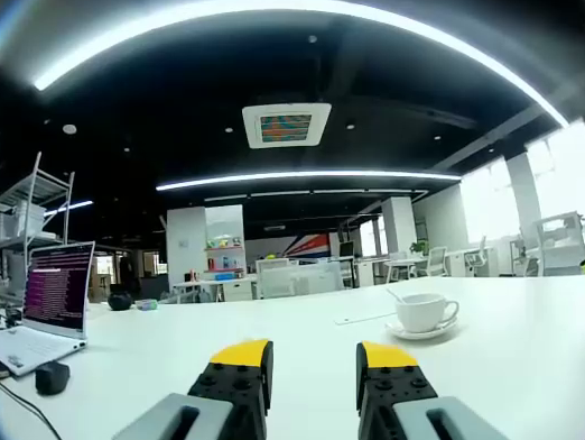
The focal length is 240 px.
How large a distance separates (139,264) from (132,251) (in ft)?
1.151

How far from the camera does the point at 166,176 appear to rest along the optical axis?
11.929 feet

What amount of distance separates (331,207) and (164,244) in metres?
4.200

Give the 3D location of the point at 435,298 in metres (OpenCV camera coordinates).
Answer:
(0.286, 0.154, 0.395)

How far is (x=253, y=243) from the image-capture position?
5470 millimetres

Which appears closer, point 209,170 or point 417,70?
point 417,70

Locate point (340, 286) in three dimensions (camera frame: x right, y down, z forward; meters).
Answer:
(0.262, 0.367, 1.254)

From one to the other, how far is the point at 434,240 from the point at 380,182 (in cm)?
255.0

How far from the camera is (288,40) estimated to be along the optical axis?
1609 millimetres

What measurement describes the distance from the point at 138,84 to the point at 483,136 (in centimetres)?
503.4

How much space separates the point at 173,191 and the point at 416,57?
4.745 m

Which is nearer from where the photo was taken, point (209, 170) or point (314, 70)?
point (314, 70)

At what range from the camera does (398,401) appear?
54 mm

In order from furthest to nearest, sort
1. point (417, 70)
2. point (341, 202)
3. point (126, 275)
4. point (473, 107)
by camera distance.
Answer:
1. point (341, 202)
2. point (126, 275)
3. point (473, 107)
4. point (417, 70)

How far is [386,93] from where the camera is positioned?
7.590 ft

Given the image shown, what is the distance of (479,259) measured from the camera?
11.435ft

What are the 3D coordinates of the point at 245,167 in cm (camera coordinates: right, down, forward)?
(-77.9, -87.2, 384.7)

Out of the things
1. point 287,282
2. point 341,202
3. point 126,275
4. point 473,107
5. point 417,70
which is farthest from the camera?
point 341,202

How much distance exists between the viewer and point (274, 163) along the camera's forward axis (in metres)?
3.811

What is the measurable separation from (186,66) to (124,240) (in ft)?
15.433

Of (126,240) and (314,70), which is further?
(126,240)

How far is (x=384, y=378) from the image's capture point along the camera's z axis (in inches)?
2.63

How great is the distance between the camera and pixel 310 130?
275.2 centimetres
